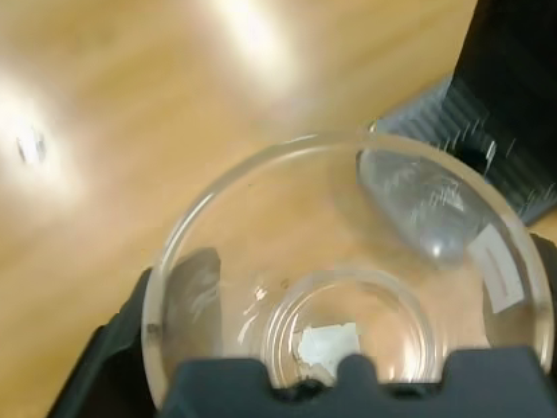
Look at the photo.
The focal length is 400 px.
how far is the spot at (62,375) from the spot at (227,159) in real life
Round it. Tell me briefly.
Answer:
Going straight from the spot at (227,159) to the spot at (62,375) covers 13 cm.
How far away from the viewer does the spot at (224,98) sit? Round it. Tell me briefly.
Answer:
The spot at (224,98) has a depth from the camera of 25 cm.
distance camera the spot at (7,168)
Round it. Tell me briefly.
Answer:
Measured from the camera, the spot at (7,168) is 25 cm away.
